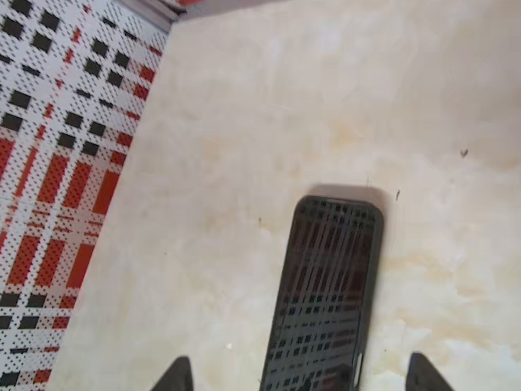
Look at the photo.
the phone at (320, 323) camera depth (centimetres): 24.2
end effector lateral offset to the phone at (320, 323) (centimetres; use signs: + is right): +2.1
